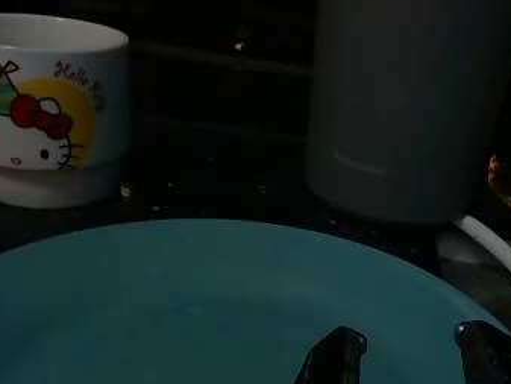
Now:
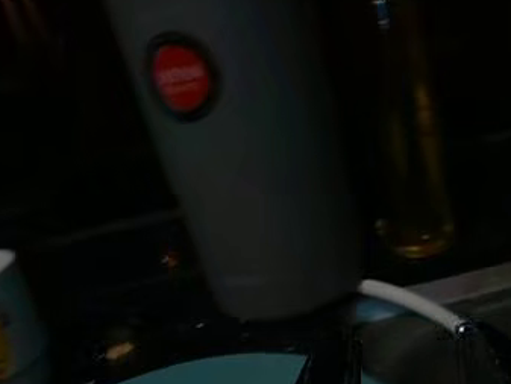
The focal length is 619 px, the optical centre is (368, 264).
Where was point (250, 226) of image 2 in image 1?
[390, 111]
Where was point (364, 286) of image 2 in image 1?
[465, 221]
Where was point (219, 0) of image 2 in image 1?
out of view
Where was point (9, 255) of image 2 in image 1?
[123, 37]
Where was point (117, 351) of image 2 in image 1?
[191, 186]
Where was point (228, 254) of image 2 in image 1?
[351, 130]
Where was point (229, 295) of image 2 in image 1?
[331, 174]
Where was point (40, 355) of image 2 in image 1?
[117, 157]
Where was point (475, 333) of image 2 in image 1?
on the gripper
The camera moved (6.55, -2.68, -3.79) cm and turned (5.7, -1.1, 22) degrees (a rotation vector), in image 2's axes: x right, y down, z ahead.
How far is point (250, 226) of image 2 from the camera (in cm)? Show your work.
Match in image 1: (390, 111)
Lens distortion: small
With the camera's turn undone = (390, 111) rotated by (-5.7, 1.1, -22) degrees = (355, 174)
Disparity in x = 355 - 250 = 105 px
Pixels from centre = 355 - 368 = -13 px
Depth = (focal length * move right - pixels from centre * move ahead) / disparity = (619 * 6.55 - (-13) * (-3.79)) / 105 = (4054.45 - 49.27) / 105 = 4005.18 / 105 = 38.1 cm
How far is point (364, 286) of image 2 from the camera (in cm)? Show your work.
Match in image 1: (465, 221)
Lens distortion: small
With the camera's turn undone = (465, 221) rotated by (-5.7, 1.1, -22) degrees = (465, 246)
Disparity in x = 465 - 364 = 101 px
Pixels from centre = 465 - 368 = 97 px
Depth = (focal length * move right - pixels from centre * move ahead) / disparity = (619 * 6.55 - 97 * (-3.79)) / 101 = (4054.45 - (-367.63)) / 101 = 4422.08 / 101 = 43.8 cm
